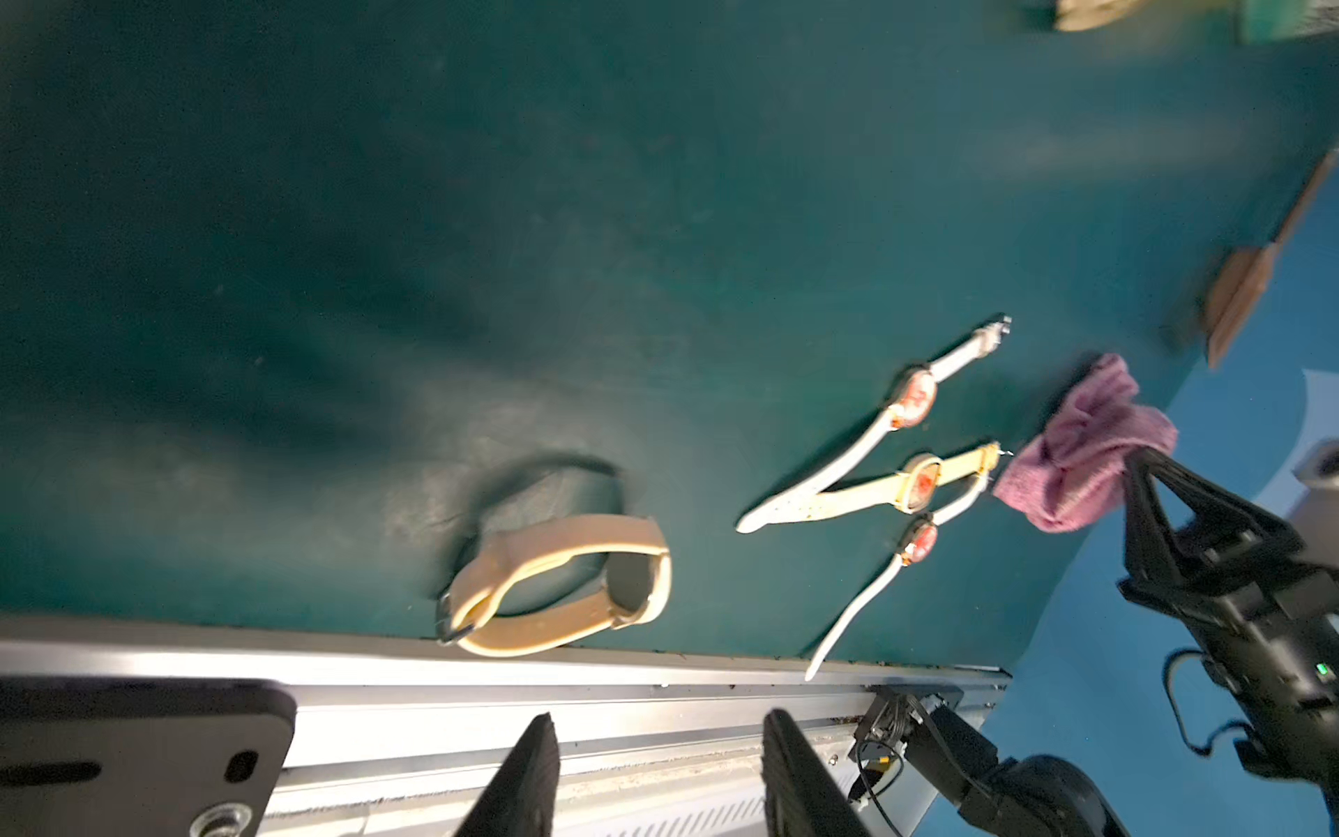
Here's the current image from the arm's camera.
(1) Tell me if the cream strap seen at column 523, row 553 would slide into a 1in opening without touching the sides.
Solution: no
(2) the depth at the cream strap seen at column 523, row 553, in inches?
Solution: Roughly 5.3in from the viewpoint.
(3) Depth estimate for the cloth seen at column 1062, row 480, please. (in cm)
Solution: 33.5cm from the camera.
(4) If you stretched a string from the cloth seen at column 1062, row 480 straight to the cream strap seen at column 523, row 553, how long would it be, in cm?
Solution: Straight line: 38.5cm.
